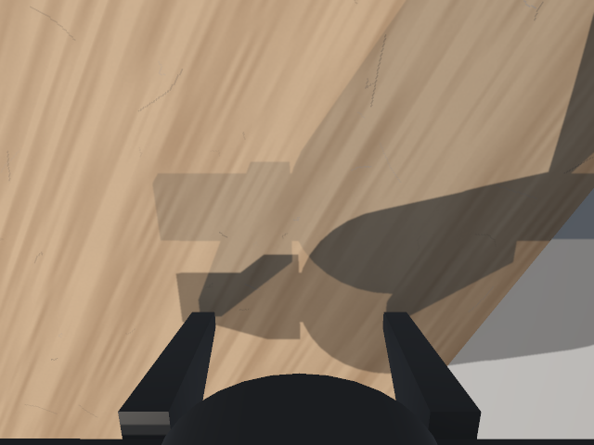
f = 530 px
For this image, is the spot at pixel (144, 336) less than 30 cm away from the camera? yes
At what distance from the camera does the spot at pixel (2, 432) appear? In cm, please. Just the number. 19.3
Give me the difference in range between the spot at pixel (472, 373) and the spot at pixel (316, 85), the first being farther. In cm, please. Just the number. 4.1
What's the depth to the spot at pixel (104, 223)? In cm, please. Just the number. 15.7
Would you say the spot at pixel (104, 363) sits under 30 cm away from the camera? yes
Next, the distance between the spot at pixel (104, 223) and the spot at pixel (472, 373). In cm, please. Just the number. 13.1
What depth does the camera see the spot at pixel (28, 209) at? In cm, please. Just the number. 15.5
